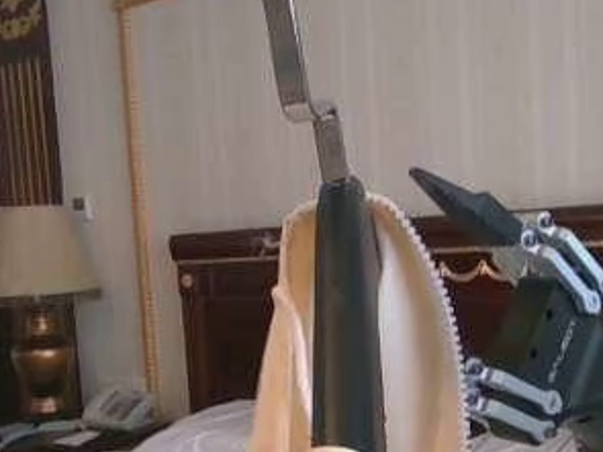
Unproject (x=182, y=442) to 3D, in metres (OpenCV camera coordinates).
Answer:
(-0.317, 0.580, 2.103)

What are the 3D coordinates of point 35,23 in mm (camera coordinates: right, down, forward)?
(-950, -716, 2968)

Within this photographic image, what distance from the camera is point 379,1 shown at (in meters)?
2.269

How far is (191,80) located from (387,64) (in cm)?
68.9

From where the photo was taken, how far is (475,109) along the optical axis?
6.992 feet

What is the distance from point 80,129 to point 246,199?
76.2cm

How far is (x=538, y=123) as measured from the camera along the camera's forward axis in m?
2.045

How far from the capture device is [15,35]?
3.029 m

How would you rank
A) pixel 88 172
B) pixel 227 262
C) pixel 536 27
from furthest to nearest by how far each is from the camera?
pixel 88 172
pixel 227 262
pixel 536 27

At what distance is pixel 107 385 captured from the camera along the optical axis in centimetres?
287.1

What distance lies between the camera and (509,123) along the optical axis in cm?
208.2

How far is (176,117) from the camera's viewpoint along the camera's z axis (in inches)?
104.74

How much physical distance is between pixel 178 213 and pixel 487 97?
1.077 m

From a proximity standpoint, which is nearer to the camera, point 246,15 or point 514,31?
point 514,31

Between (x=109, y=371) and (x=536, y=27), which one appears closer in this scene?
(x=536, y=27)

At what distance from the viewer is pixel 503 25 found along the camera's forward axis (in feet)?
6.850

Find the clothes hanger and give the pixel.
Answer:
(346, 311)

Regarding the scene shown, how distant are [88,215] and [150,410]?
758 millimetres
